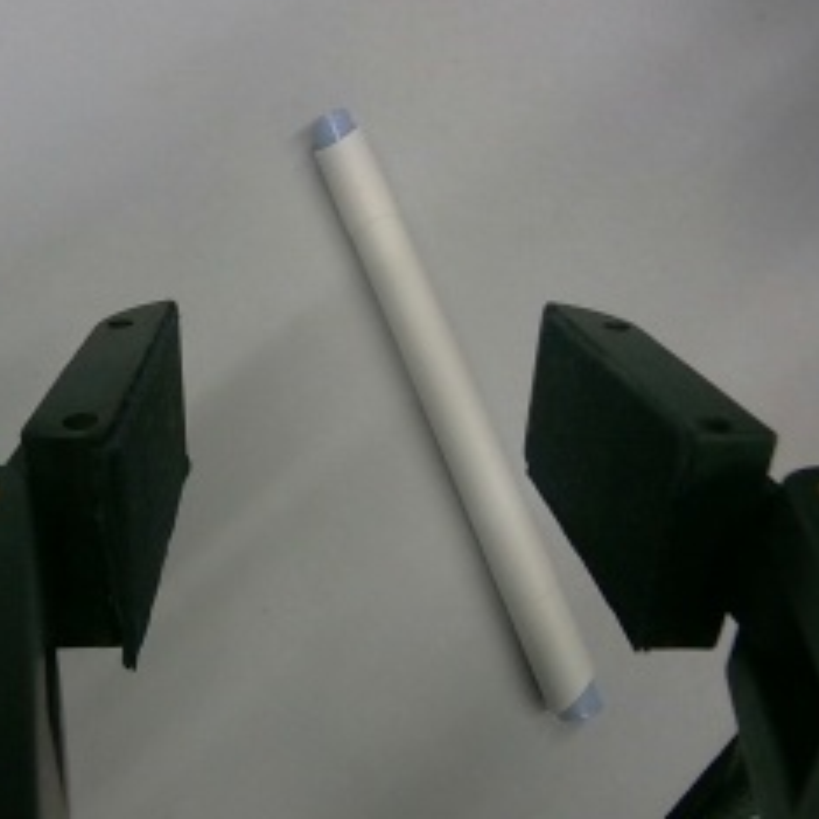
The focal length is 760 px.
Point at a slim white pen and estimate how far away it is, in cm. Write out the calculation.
Position in the image: (519, 558)
Edge pixels: (329, 112), (585, 718)
Apparent size = √((585 − 329)² + (718 − 112)²) = 658 px
Actual size ≈ 15.0 cm
Depth = focal length × actual size / apparent size = 760 × 15.0 / 658 = 17.3 cm
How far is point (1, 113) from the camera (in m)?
0.177
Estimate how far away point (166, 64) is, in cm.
18.5
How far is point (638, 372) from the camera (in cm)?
8.7
